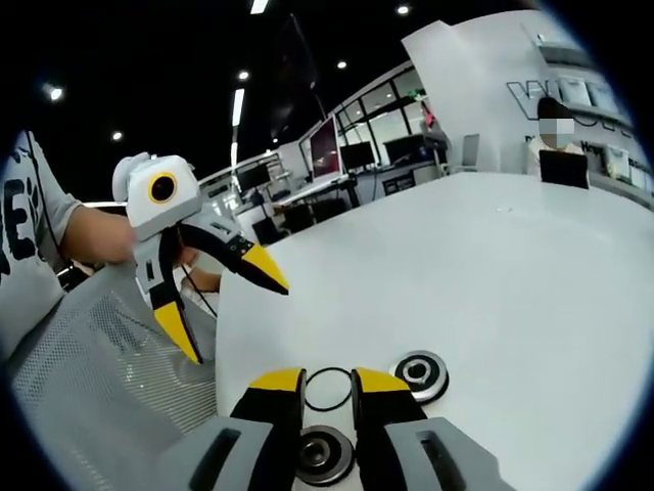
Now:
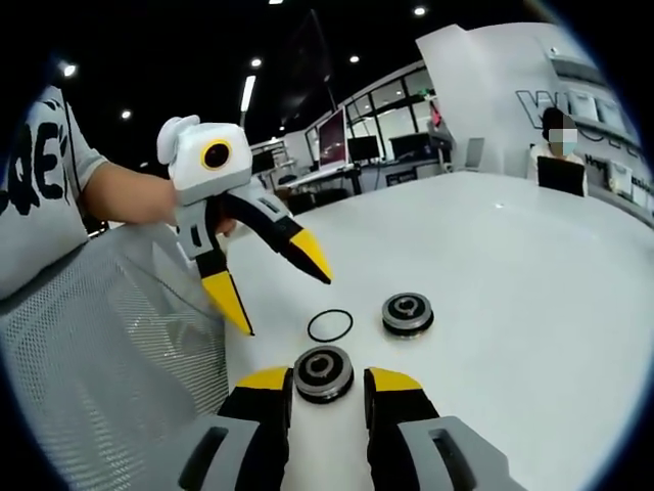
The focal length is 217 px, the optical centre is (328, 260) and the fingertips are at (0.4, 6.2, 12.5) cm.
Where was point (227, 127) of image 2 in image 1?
[170, 159]
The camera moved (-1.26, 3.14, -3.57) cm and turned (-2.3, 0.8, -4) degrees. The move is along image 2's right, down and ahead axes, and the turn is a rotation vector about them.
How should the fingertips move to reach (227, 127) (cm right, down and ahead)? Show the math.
Match in image 1: (170, 159)
Lens distortion: too large to triangulate
Depth by eye ≈ 14.3 cm
Right of the camera ≈ -8.6 cm
Down from the camera ≈ -11.3 cm
Offset = (right, down, depth) - fingertips = (-8.6, -11.3, 14.3) - (0.4, 6.2, 12.5) = (-9.0, -17.5, 1.8) cm
If I closed now, would that point be between the fingertips? no
